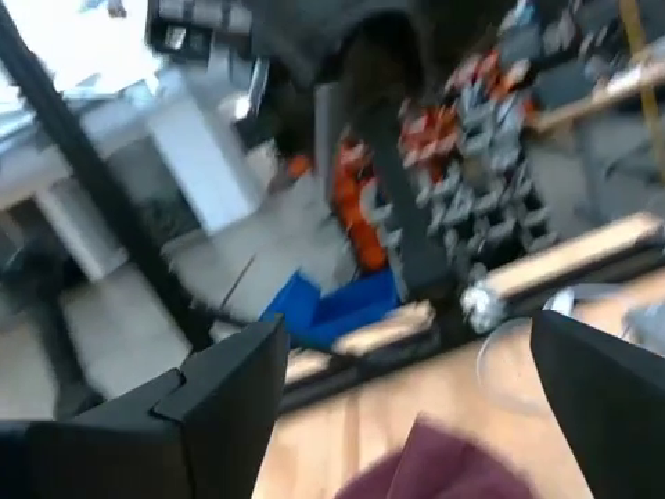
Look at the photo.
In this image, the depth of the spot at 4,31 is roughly 56 centimeters.
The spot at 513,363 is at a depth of 59 centimeters.
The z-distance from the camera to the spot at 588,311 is 61 centimeters.
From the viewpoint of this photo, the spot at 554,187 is 322 centimeters away.
